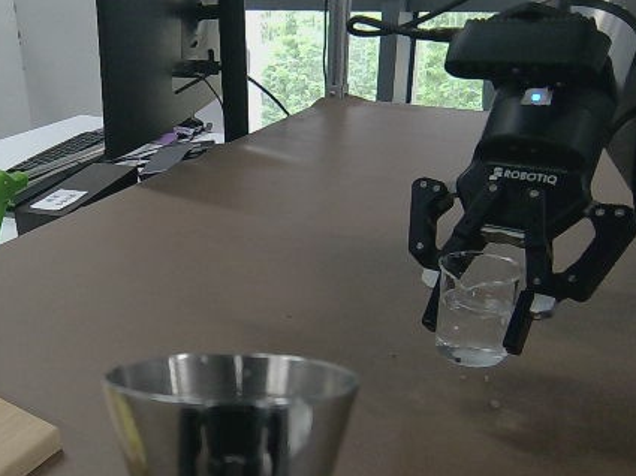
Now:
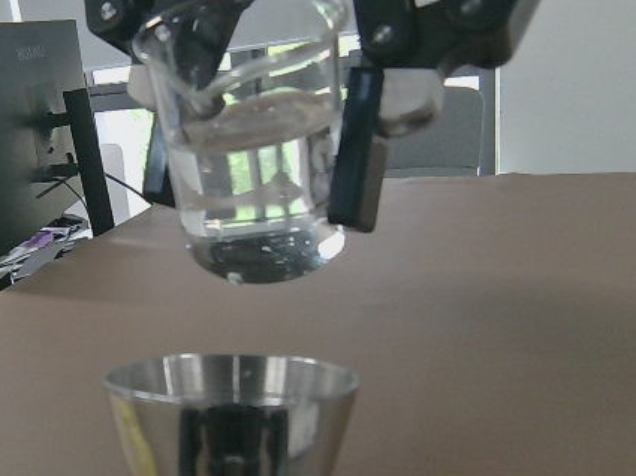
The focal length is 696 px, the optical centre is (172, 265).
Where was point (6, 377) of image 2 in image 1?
[141, 274]
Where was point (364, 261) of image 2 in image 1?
hidden
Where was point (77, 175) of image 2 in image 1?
[217, 74]
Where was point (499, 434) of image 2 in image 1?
out of view
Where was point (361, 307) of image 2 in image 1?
hidden
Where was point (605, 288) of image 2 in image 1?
out of view
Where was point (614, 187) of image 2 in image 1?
out of view
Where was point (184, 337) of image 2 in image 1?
[327, 260]
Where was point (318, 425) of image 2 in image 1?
on the gripper
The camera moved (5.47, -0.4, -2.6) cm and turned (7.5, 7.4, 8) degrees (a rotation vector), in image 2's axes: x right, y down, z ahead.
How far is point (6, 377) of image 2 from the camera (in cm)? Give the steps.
Match in image 1: (141, 274)
Lens distortion: small
With the camera's turn undone = (141, 274) rotated by (-7.5, -7.4, -8) degrees = (57, 377)
Disparity in x = 57 - 6 = 51 px
Pixels from centre = 57 - 172 = -115 px
Depth = (focal length · move right - pixels from centre · move ahead) / disparity = (696 · 5.47 - (-115) · (-2.6)) / 51 = (3807.12 - 299) / 51 = 3508.12 / 51 = 68.8 cm
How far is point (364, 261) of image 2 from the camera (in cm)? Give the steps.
Match in image 1: hidden, so can't triangulate
Estimated depth ≈ 85.8 cm
